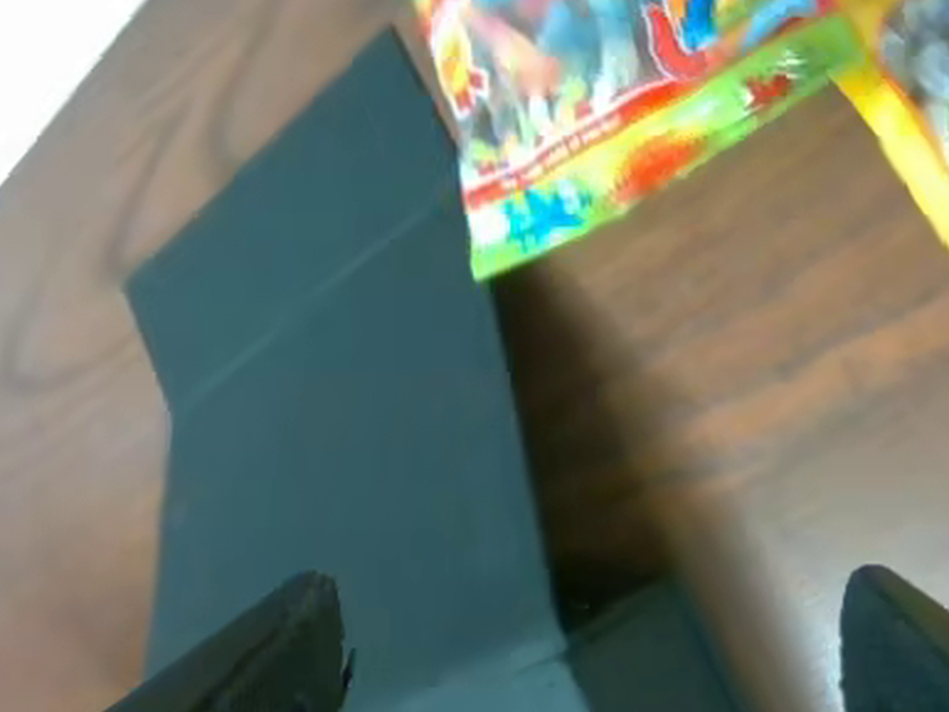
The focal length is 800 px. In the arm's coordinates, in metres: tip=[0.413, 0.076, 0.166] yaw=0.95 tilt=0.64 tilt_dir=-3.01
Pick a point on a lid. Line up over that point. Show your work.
Lid: at (346, 415)
Spot straight below the gripper: (839, 463)
Gap right in the picture ≈ -0.174 m
Gap up in the picture ≈ 0.011 m
Picture right, in the arm's axes = (cos(yaw), sin(yaw)) = (cos(0.95), sin(0.95)) = (0.582, 0.813)
Picture up, in the arm's axes = (-sin(yaw), cos(yaw)) = (-0.813, 0.582)
Move = gap right × picture right + gap up × picture up = -0.174 × (0.582, 0.813) + 0.011 × (-0.813, 0.582) = (-0.110, -0.135) m
New position = tip + move = (0.413, 0.076) + (-0.110, -0.135) = (0.303, -0.059) m
Length of the move = √((-0.110)² + (-0.135)²) = 0.174 m
Already lined up (within 0.02 m)? 0.174 ≥ 0.02, so no
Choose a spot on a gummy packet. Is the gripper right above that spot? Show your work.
Gummy packet: at (615, 70)
Spot straight below the gripper: (839, 463)
Gap right in the picture ≈ -0.064 m
Gap up in the picture ≈ 0.126 m
Picture right, in the arm's axes = (cos(yaw), sin(yaw)) = (cos(0.95), sin(0.95)) = (0.582, 0.813)
Picture up, in the arm's axes = (-sin(yaw), cos(yaw)) = (-0.813, 0.582)
Move = gap right × picture right + gap up × picture up = -0.064 × (0.582, 0.813) + 0.126 × (-0.813, 0.582) = (-0.140, 0.021) m
New position = tip + move = (0.413, 0.076) + (-0.140, 0.021) = (0.273, 0.097) m
Length of the move = √((-0.140)² + 0.021²) = 0.142 m
Lined up (within 0.02 m)? 0.142 ≥ 0.02, so no
